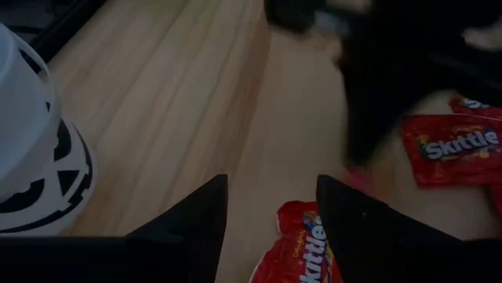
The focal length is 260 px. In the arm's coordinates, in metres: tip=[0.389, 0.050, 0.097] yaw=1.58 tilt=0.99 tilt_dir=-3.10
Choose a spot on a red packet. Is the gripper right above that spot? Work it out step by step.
Red packet: pixel (305, 244)
Going straight down, the gripper lands at: (274, 245)
Gap right in the image ~ 0.022 m
Gap up in the image ~ -0.001 m
Image right, in the arm's axes = (cos(yaw), sin(yaw)) = (cos(1.58), sin(1.58)) = (-0.009, 1.000)
Image up, in the arm's axes = (-sin(yaw), cos(yaw)) = (-1.000, -0.009)
Move = gap right * image right + gap up * image up = 0.022 * (-0.009, 1.000) + (-0.001) * (-1.000, -0.009) = (0.001, 0.022) m
New position = tip + move = (0.389, 0.050) + (0.001, 0.022) = (0.390, 0.072) m
Length of the move = sqrt(0.001**2 + 0.022**2) = 0.022 m
Lined up (within 0.02 m)? 0.022 >= 0.02, so no
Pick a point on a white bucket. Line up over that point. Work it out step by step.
White bucket: pixel (32, 157)
Going straight down, the gripper lands at: (274, 245)
Gap right in the image ~ -0.146 m
Gap up in the image ~ 0.034 m
Image right, in the arm's axes = (cos(yaw), sin(yaw)) = (cos(1.58), sin(1.58)) = (-0.009, 1.000)
Image up, in the arm's axes = (-sin(yaw), cos(yaw)) = (-1.000, -0.009)
Move = gap right * image right + gap up * image up = -0.146 * (-0.009, 1.000) + 0.034 * (-1.000, -0.009) = (-0.033, -0.146) m
New position = tip + move = (0.389, 0.050) + (-0.033, -0.146) = (0.356, -0.096) m
Length of the move = sqrt((-0.033)**2 + (-0.146)**2) = 0.150 m
Lined up to begin with (within 0.02 m)? 0.150 >= 0.02, so no
